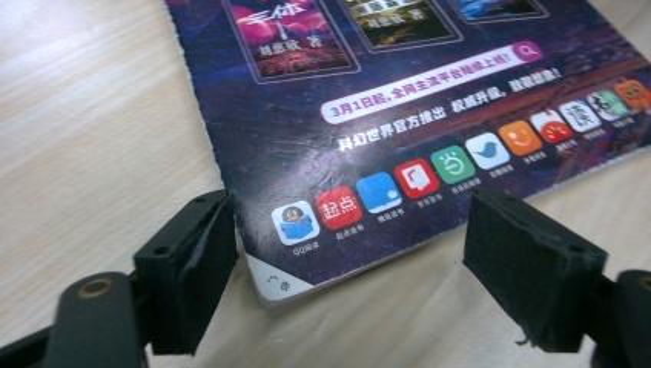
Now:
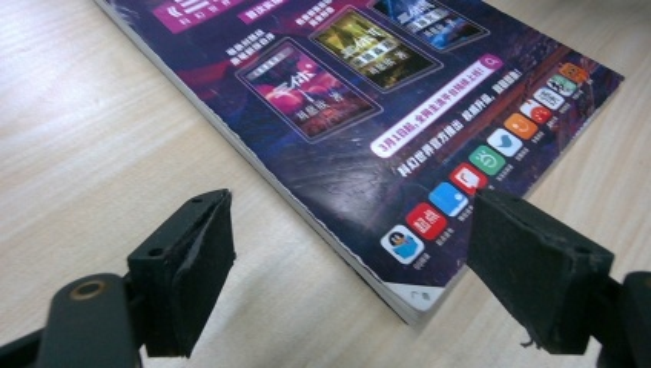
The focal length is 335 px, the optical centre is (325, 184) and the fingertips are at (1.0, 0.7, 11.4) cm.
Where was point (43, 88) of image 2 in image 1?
[28, 10]
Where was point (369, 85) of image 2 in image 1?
[359, 38]
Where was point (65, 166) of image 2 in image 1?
[59, 99]
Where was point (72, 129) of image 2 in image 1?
[65, 58]
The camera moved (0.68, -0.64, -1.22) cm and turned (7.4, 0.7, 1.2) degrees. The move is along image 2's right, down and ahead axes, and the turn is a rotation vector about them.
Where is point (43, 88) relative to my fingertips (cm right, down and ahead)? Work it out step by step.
Same point in image 1: (28, 10)
Lens distortion: small
Corrected for the turn = (28, 10) rotated by (-7.4, -0.7, -1.2) degrees = (34, 66)
Parallax in y = 66 - 88 = -22 px
Pixels from centre = 66 - 184 = -118 px
Depth = (focal length * move down - pixels from centre * move ahead) / parallax = (335 * (-0.64) - (-118) * (-1.22)) / (-22) = (-214.4 - 143.96) / (-22) = -358.36 / (-22) = 16.3 cm
Right of the camera: about -13.9 cm
Down from the camera: about -4.7 cm
Offset = (right, down, depth) - fingertips = (-13.9, -4.7, 16.3) - (1.0, 0.7, 11.4) = (-14.9, -5.4, 4.9) cm
Would the fingertips close on that exact spot? no
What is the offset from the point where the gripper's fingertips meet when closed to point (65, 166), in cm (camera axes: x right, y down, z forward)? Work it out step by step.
Same point in image 1: (59, 99)
Lens distortion: small
Corrected for the turn = (59, 99) rotated by (-7.4, -0.7, -1.2) degrees = (57, 149)
Parallax in y = 149 - 166 = -17 px
Pixels from centre = 149 - 184 = -35 px
Depth = (focal length * move down - pixels from centre * move ahead) / parallax = (335 * (-0.64) - (-35) * (-1.22)) / (-17) = (-214.4 - 42.7) / (-17) = -257.1 / (-17) = 15.1 cm
Right of the camera: about -11.9 cm
Down from the camera: about -0.8 cm
Offset = (right, down, depth) - fingertips = (-11.9, -0.8, 15.1) - (1.0, 0.7, 11.4) = (-12.9, -1.5, 3.7) cm
Would the fingertips close on that exact spot? no
